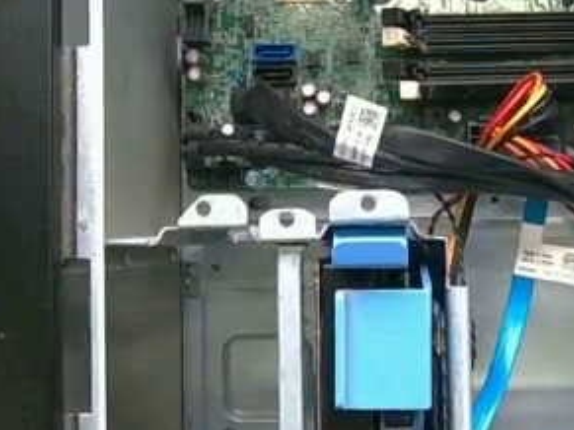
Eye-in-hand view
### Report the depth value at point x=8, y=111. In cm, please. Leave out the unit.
16.4

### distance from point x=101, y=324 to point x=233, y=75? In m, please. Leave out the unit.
0.169

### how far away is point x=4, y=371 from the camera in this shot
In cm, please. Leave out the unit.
16.2

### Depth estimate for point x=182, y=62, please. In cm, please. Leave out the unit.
31.5

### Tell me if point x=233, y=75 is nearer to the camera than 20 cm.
Nope.

